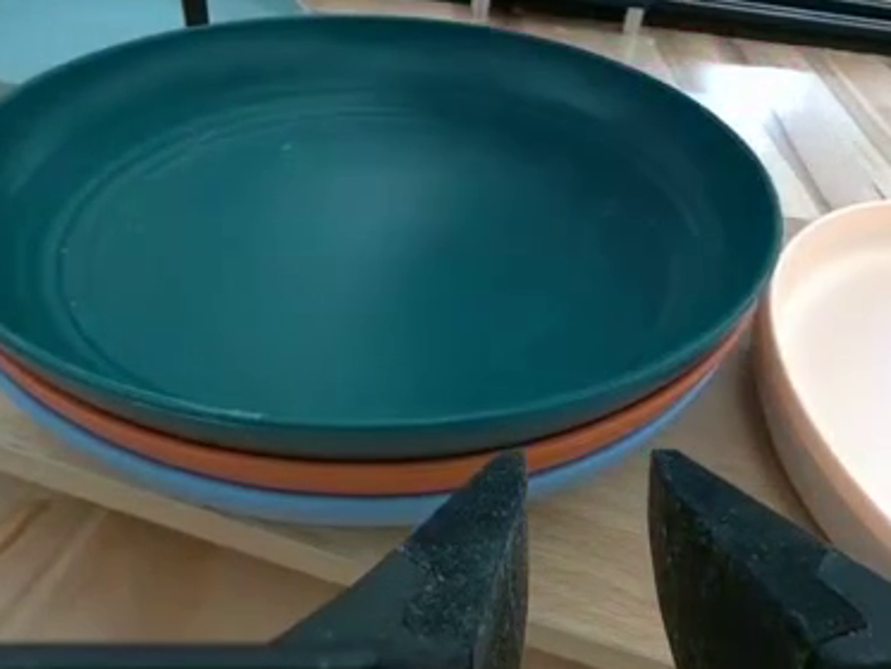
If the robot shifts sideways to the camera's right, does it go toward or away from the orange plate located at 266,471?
away from
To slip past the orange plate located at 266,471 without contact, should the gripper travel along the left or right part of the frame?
right
